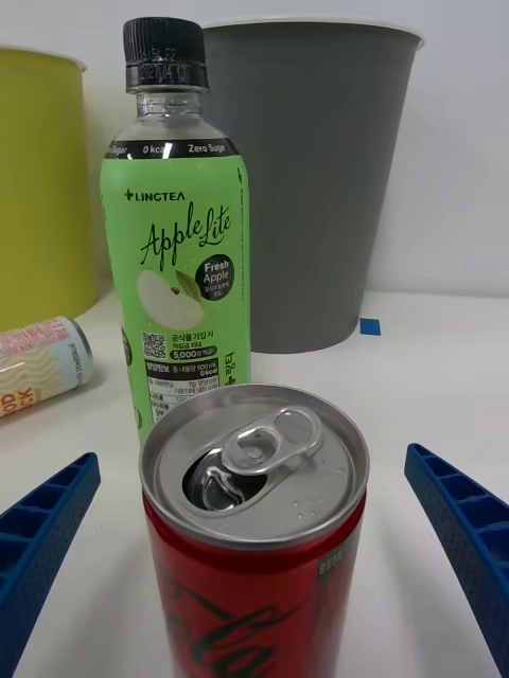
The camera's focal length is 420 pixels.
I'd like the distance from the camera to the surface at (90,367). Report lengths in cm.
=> I'd say 29 cm.
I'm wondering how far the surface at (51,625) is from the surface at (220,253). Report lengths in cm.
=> approx 16 cm
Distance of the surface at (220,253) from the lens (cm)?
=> Approximately 17 cm.
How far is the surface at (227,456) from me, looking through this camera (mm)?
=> Approximately 97 mm.
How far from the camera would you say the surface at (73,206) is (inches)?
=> It's roughly 15 in from the lens.
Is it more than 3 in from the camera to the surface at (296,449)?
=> yes
